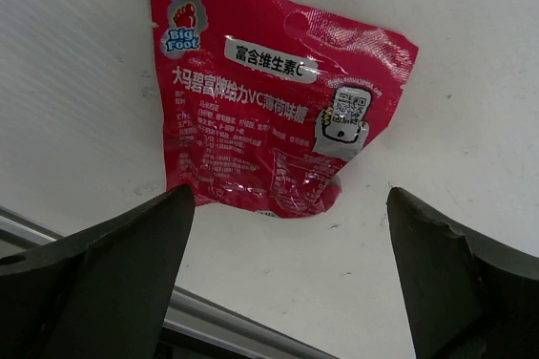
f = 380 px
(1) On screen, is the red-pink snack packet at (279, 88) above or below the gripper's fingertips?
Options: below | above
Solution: above
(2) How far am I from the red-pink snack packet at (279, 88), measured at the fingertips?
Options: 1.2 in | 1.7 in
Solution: 1.7 in
